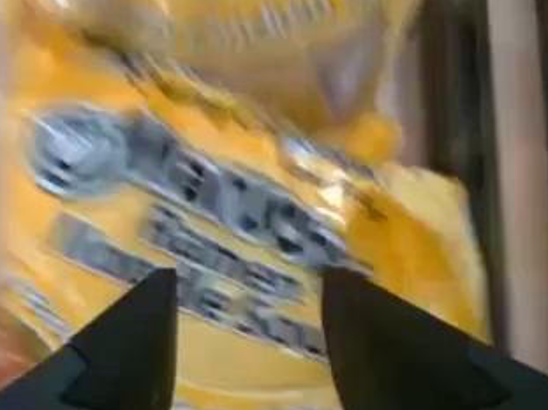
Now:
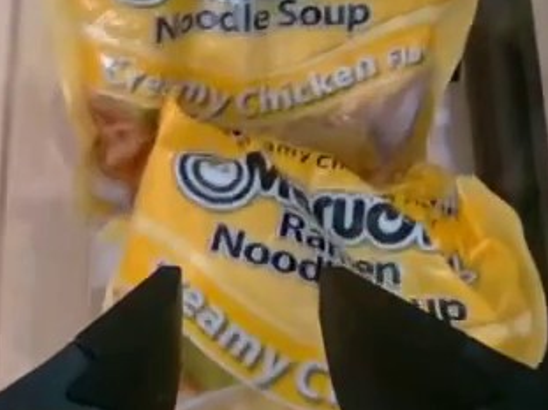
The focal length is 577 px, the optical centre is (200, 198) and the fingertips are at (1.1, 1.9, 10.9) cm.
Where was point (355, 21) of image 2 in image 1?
out of view
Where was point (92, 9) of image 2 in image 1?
out of view
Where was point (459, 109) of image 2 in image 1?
[410, 70]
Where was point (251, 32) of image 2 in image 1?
out of view
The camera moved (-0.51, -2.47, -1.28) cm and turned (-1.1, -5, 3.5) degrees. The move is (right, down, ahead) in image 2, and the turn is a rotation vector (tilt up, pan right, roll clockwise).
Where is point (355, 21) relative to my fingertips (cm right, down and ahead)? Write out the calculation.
Match in image 1: out of view, so can't triangulate
Estimated depth ≈ 16.5 cm
Right of the camera = (x − centre x) × depth ÷ focal length = (355 − 200) × 16.5 ÷ 577 = 4.4 cm
Down from the camera = (y − centre y) × depth ÷ focal length = (21 − 198) × 16.5 ÷ 577 = -5.1 cm
Offset = (right, down, depth) − fingertips = (4.4, -5.1, 16.5) − (1.1, 1.9, 10.9) = (3.3, -7.0, 5.6) cm
Between the fingers? no
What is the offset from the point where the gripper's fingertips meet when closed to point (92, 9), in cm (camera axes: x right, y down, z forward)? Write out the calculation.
Match in image 1: out of view, so can't triangulate
Estimated depth ≈ 16.5 cm
Right of the camera = (x − centre x) × depth ÷ focal length = (92 − 200) × 16.5 ÷ 577 = -3.1 cm
Down from the camera = (y − centre y) × depth ÷ focal length = (9 − 198) × 16.5 ÷ 577 = -5.4 cm
Offset = (right, down, depth) − fingertips = (-3.1, -5.4, 16.5) − (1.1, 1.9, 10.9) = (-4.2, -7.3, 5.6) cm
Between the fingers? no
